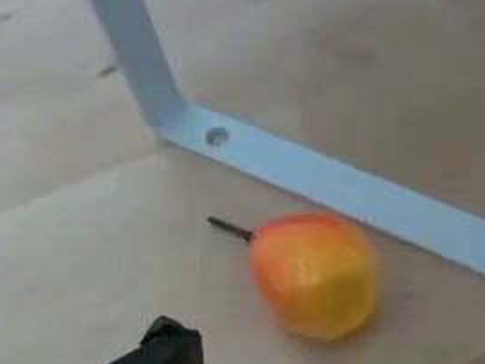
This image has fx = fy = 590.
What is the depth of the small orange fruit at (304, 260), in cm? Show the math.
Real size ≈ 2.6 cm
Edges: (259, 291), (355, 227)
Size in pixels = √((355 − 259)² + (291 − 227)²) = 115 px
Depth = focal length × real size ÷ size in pixels = 590 × 2.6 ÷ 115 = 13.3 cm
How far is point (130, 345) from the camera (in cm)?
14.8
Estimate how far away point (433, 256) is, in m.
0.155
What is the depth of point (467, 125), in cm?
17.6
